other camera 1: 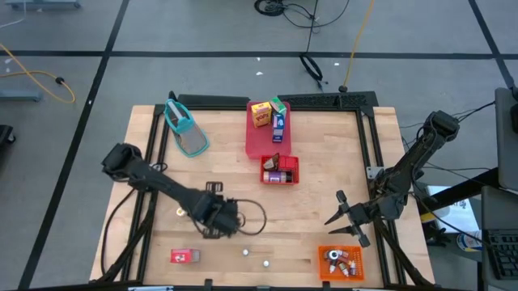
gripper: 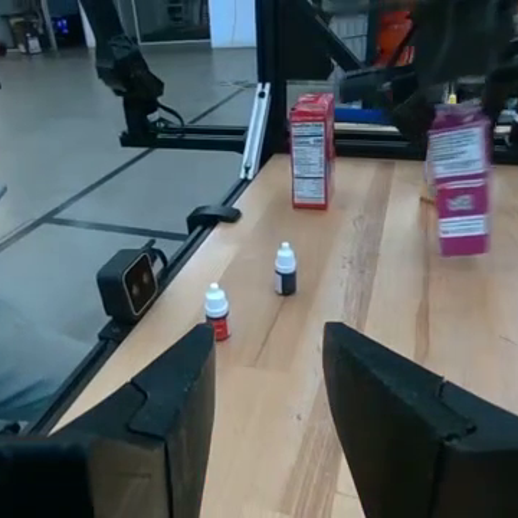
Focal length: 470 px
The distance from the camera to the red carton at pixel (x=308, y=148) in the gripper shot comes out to 20.5 inches.
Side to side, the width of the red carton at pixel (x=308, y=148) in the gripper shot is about 1.9 inches.
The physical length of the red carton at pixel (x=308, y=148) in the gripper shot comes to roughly 5.1 inches.
